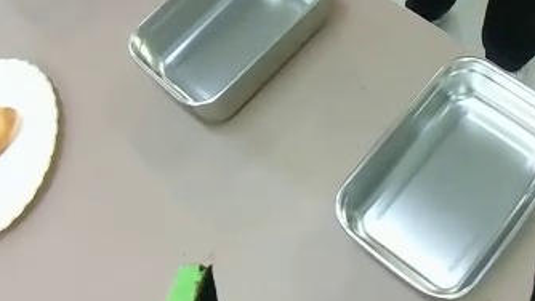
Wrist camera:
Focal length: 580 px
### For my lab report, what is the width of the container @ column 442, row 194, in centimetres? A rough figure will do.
13 centimetres

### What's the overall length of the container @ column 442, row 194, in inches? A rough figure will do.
7 inches

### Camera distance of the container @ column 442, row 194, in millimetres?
490 millimetres

